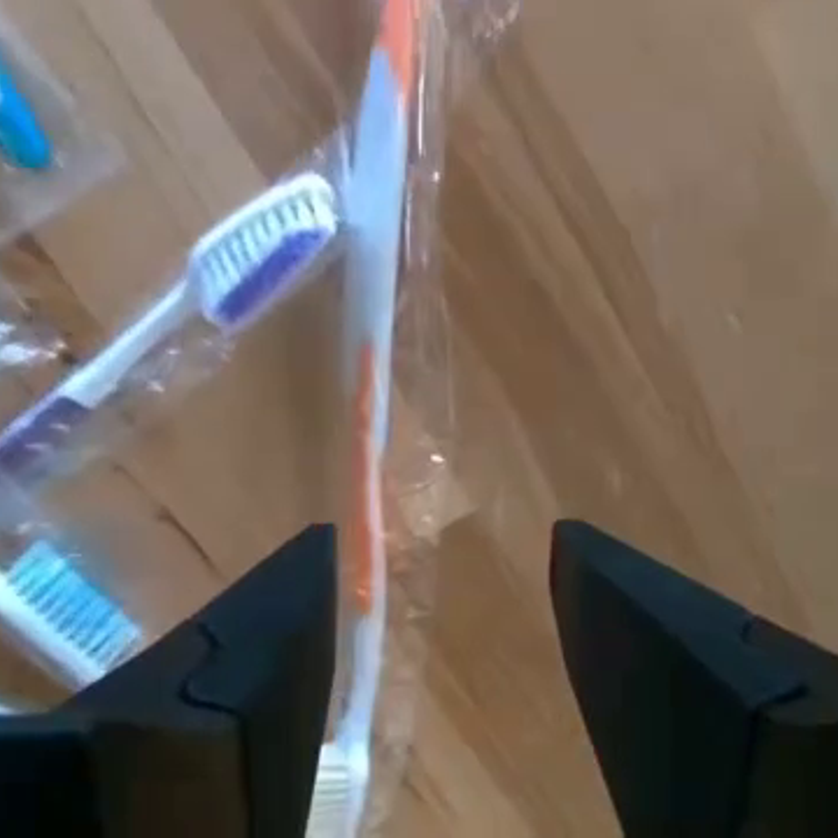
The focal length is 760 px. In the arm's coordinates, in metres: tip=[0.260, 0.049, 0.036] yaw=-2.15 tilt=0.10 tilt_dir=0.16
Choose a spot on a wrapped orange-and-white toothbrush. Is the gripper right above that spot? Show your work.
Wrapped orange-and-white toothbrush: at (368, 371)
Going straight down, the gripper lands at: (453, 440)
Offset right in the picture: about -0.017 m
Offset up in the picture: about 0.015 m
Picture right, in the arm's axes = (cos(yaw), sin(yaw)) = (cos(-2.15), sin(-2.15)) = (-0.547, -0.837)
Picture up, in the arm's axes = (-sin(yaw), cos(yaw)) = (0.837, -0.547)
Move = offset right * picture right + offset up * picture up = -0.017 * (-0.547, -0.837) + 0.015 * (0.837, -0.547) = (0.022, 0.006) m
Target = tip + move = (0.260, 0.049) + (0.022, 0.006) = (0.282, 0.055) m
Length of the move = sqrt(0.022^2 + 0.006^2) = 0.023 m
Lined up (within 0.02 m)? 0.023 >= 0.02, so no
